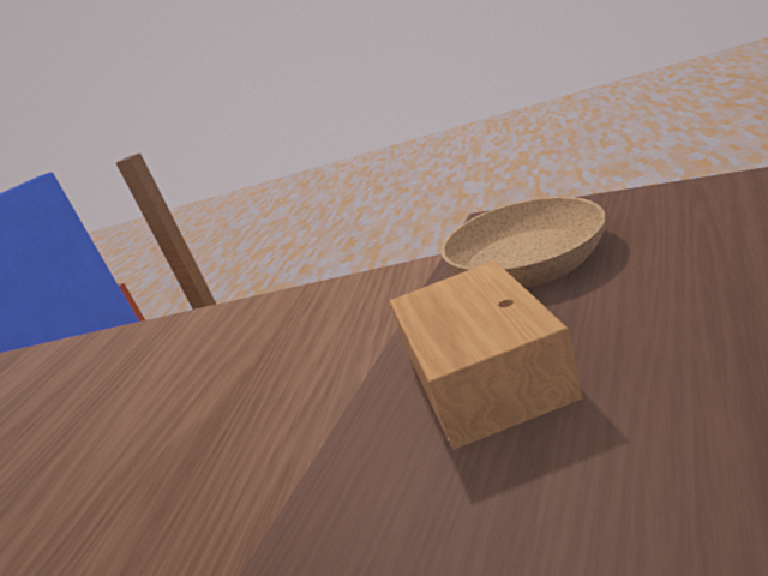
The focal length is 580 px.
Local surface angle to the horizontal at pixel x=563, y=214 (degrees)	59 degrees
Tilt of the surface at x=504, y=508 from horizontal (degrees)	0 degrees
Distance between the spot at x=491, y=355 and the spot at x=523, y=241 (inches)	7.8 inches
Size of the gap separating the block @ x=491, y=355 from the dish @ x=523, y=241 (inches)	0.8 inches
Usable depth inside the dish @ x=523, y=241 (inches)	0.8 inches
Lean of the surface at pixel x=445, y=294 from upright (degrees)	90 degrees
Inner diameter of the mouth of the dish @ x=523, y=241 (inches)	4.2 inches
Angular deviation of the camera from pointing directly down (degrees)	66 degrees
